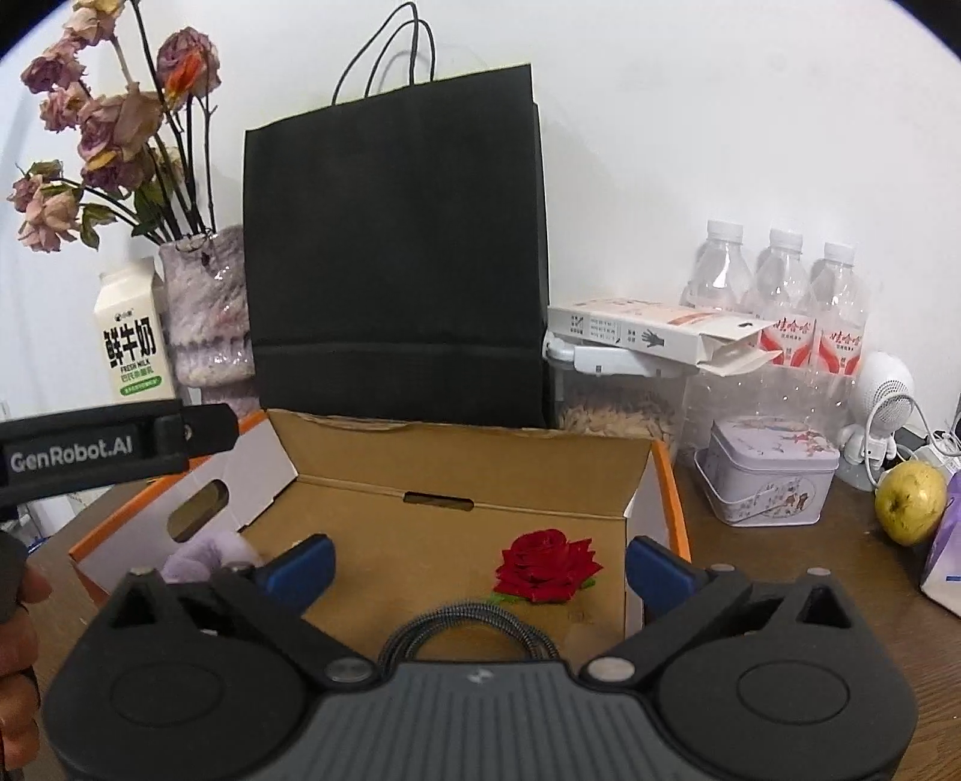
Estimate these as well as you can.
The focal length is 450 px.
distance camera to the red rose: 24.9 centimetres
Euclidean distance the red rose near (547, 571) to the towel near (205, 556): 20.3 centimetres
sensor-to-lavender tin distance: 28.7 centimetres
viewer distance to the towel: 22.0 centimetres
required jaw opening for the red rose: 6.4 centimetres
